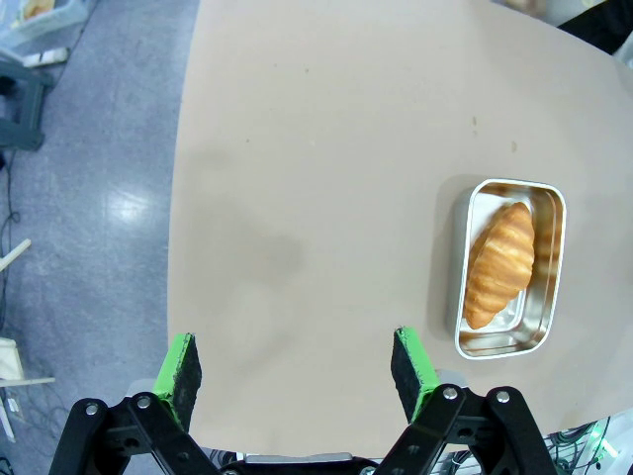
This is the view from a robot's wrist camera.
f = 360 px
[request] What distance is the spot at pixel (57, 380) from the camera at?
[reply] Around 1.293 metres
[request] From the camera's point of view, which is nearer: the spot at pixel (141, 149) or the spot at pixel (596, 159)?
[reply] The spot at pixel (596, 159)
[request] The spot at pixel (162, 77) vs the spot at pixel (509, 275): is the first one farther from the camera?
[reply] Yes
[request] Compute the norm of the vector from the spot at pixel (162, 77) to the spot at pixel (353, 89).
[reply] Around 1.099 metres
